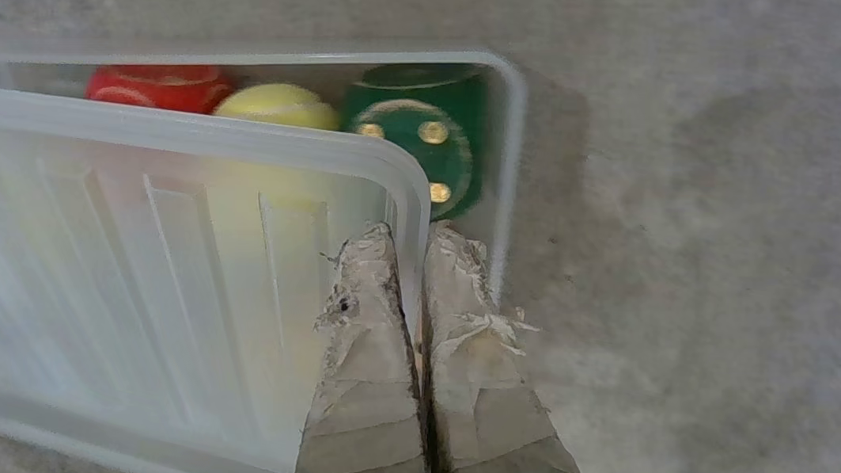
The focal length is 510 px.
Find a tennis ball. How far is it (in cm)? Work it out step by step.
Position in the image: (278, 105)
Endpoints: (229, 96), (334, 111)
Size in pixels = √((334 - 229)² + (111 - 96)²) = 106 px
Real size ≈ 4.0 cm
Depth = focal length · real size / size in pixels = 510 · 4.0 / 106 = 19.2 cm
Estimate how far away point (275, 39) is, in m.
0.21
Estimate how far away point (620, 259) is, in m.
0.22
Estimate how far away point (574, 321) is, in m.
0.24
